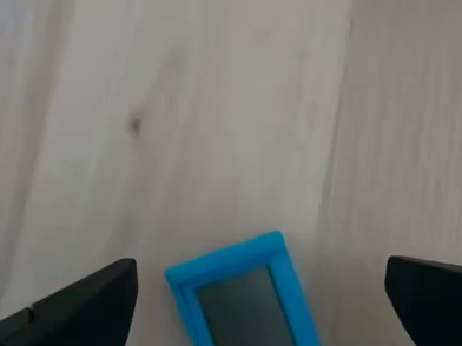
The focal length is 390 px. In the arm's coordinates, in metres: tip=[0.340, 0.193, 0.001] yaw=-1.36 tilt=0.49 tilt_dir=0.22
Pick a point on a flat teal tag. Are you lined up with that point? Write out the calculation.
Flat teal tag: at (256, 335)
Where the gripper would land: (268, 275)
Error right in the image ≈ -0.004 m
Error up in the image ≈ -0.017 m
Image right, in the arm's axes = (cos(yaw), sin(yaw)) = (cos(-1.36), sin(-1.36)) = (0.209, -0.978)
Image up, in the arm's axes = (-sin(yaw), cos(yaw)) = (0.978, 0.209)
Move = error right × image right + error up × image up = -0.004 × (0.209, -0.978) + (-0.017) × (0.978, 0.209) = (-0.017, 0.000) m
New position = tip + move = (0.340, 0.193) + (-0.017, 0.000) = (0.323, 0.193) m
Length of the move = √((-0.017)² + 0.000²) = 0.017 m
Lined up (within 0.02 m)? 0.017 < 0.02, so yes
